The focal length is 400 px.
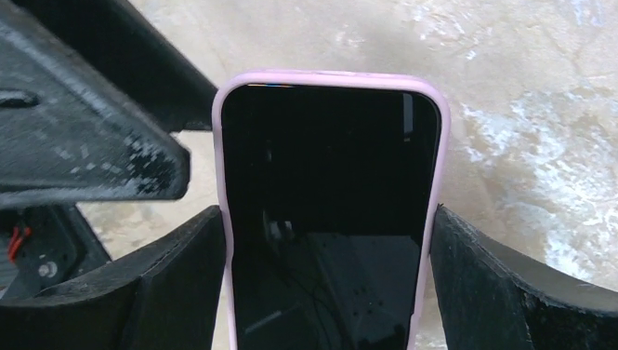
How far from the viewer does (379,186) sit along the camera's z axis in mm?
131

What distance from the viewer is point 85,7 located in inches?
5.37

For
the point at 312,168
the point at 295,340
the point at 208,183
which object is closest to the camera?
the point at 312,168

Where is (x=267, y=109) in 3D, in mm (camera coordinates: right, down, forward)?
(-13, -20, 124)

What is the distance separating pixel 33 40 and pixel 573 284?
0.119 metres

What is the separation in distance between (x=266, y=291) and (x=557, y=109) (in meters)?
0.170

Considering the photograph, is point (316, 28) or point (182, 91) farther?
point (316, 28)

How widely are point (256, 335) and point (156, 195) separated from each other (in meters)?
0.087

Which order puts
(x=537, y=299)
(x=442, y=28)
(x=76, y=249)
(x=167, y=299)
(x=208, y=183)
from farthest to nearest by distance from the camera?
1. (x=76, y=249)
2. (x=208, y=183)
3. (x=442, y=28)
4. (x=167, y=299)
5. (x=537, y=299)

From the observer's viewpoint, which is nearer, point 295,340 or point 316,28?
point 295,340

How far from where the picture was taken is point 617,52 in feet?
0.616

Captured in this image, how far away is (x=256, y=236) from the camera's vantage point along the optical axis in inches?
5.61

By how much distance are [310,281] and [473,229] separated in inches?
2.48

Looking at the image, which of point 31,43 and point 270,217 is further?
point 270,217

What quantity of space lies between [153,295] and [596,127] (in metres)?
0.211

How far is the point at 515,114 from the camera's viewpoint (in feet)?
0.684

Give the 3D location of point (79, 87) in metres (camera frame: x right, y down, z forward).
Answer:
(-0.048, -0.018, 0.087)

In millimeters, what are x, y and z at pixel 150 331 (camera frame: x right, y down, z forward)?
(-32, 32, 85)

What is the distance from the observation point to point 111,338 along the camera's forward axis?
71mm

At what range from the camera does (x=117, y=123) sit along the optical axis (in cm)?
9.0

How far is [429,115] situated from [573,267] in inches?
5.42

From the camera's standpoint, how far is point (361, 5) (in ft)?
0.821

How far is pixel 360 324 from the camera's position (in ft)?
0.511
